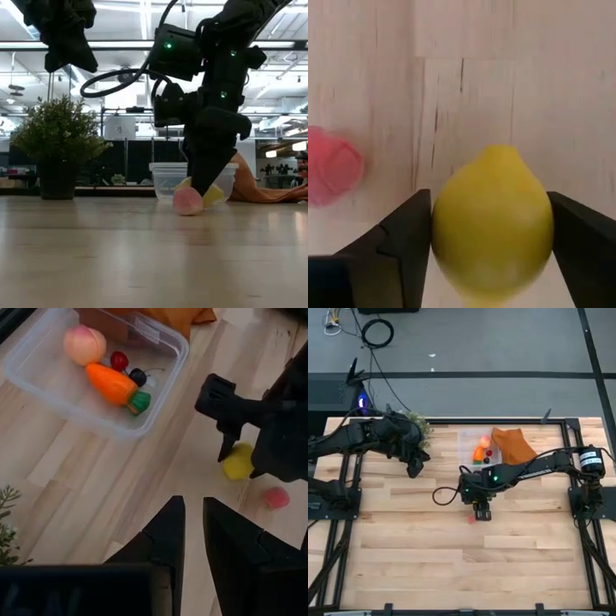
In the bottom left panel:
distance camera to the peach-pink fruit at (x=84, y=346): 13.5 inches
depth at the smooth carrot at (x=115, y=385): 13.3 inches
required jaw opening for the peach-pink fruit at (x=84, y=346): 2.1 inches
